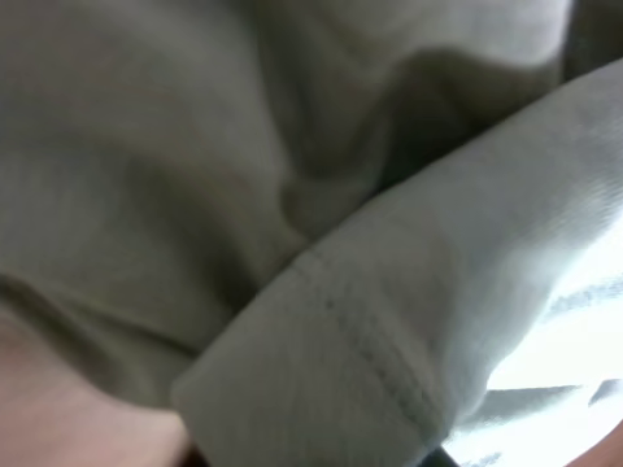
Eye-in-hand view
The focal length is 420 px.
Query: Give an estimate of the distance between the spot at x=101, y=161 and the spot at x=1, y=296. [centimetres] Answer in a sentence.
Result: The estimated distance from the spot at x=1, y=296 to the spot at x=101, y=161 is 3 centimeters.
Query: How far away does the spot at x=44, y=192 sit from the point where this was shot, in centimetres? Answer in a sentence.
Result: Along the camera's viewing axis, the spot at x=44, y=192 is 7 centimeters out.
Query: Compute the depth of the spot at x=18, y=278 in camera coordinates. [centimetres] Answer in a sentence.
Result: In camera coordinates, the spot at x=18, y=278 has a depth of 7 centimeters.
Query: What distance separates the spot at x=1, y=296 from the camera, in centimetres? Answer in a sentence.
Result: The camera sees the spot at x=1, y=296 at a depth of 7 centimeters.
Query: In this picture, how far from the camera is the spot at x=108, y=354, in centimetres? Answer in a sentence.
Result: The z-distance from the camera to the spot at x=108, y=354 is 8 centimeters.
